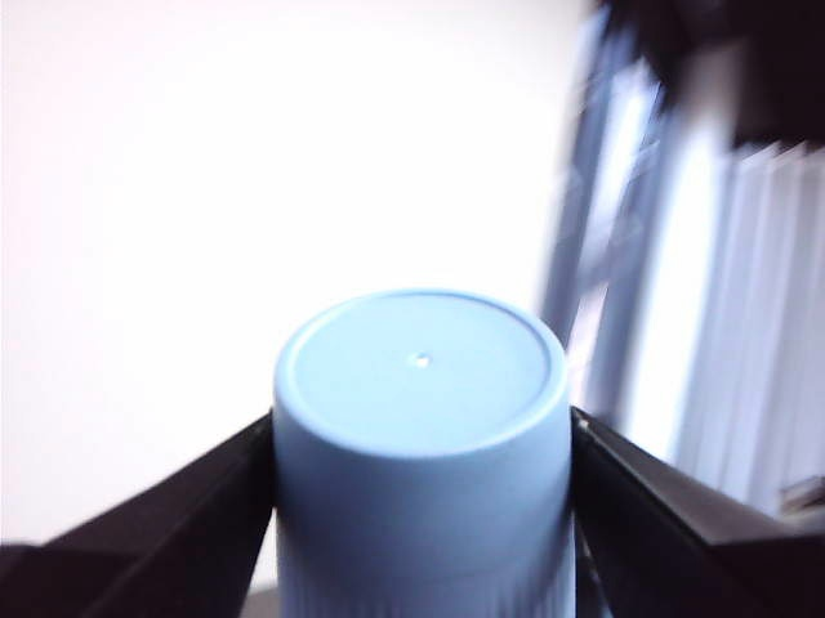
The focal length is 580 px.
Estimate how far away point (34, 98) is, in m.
0.557
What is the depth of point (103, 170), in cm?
60.9
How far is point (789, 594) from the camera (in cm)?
6.3
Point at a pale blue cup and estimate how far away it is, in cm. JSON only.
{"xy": [424, 439], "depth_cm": 9.4}
